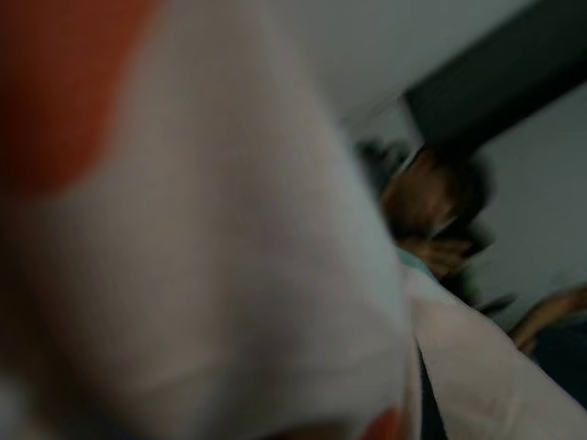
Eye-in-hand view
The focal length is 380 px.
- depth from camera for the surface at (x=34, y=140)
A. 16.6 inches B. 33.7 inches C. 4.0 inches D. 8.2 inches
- C.
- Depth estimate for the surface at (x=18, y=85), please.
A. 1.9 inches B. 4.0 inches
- B.
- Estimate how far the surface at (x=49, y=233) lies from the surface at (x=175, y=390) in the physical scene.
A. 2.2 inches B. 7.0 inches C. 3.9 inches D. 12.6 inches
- A.
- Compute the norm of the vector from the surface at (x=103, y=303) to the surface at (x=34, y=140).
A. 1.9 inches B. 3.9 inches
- A.
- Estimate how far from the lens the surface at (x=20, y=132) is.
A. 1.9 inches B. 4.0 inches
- B.
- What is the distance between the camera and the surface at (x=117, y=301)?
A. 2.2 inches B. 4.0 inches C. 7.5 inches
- B.
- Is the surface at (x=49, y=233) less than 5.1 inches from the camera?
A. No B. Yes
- B.
